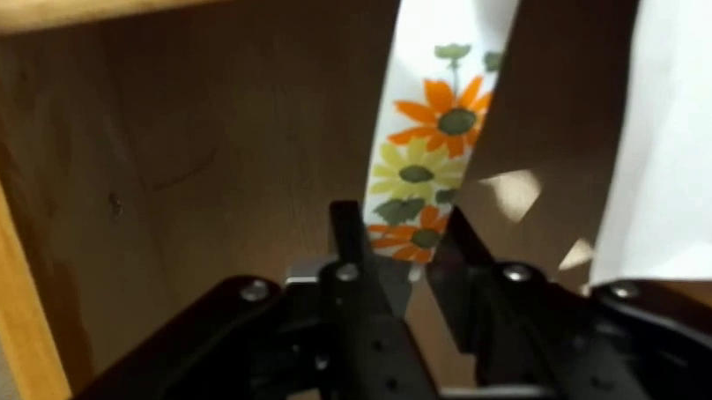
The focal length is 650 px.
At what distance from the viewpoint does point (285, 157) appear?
0.846 ft

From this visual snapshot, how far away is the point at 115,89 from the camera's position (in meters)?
0.227

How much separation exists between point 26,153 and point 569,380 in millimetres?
119

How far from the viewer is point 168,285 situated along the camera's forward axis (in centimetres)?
26.4

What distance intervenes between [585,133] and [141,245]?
18.6 cm

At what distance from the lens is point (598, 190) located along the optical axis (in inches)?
11.54

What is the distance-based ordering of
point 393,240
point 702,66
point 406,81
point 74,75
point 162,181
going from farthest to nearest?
point 162,181, point 74,75, point 393,240, point 406,81, point 702,66

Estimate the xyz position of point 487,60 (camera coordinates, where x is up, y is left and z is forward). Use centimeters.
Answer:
(2.6, -2.4, 12.3)

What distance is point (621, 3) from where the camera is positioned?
0.261 metres

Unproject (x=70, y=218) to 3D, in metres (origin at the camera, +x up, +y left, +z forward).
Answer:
(-0.005, 0.075, 0.163)

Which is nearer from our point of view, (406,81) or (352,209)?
(406,81)

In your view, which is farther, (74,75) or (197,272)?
(197,272)

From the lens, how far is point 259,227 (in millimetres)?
268

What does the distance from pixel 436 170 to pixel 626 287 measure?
0.138 ft

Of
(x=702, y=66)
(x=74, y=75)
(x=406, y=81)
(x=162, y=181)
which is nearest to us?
(x=702, y=66)

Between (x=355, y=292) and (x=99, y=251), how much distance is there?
0.096 meters

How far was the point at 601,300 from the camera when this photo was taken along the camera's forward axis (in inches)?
4.97

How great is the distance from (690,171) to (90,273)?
14.4 centimetres

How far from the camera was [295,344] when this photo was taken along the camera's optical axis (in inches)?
4.79

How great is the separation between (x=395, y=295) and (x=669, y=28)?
0.086 metres

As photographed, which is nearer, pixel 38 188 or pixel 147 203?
pixel 38 188

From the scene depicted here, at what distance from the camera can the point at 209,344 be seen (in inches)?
4.07

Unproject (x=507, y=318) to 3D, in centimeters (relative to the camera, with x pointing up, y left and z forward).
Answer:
(-2.0, -2.6, 11.7)
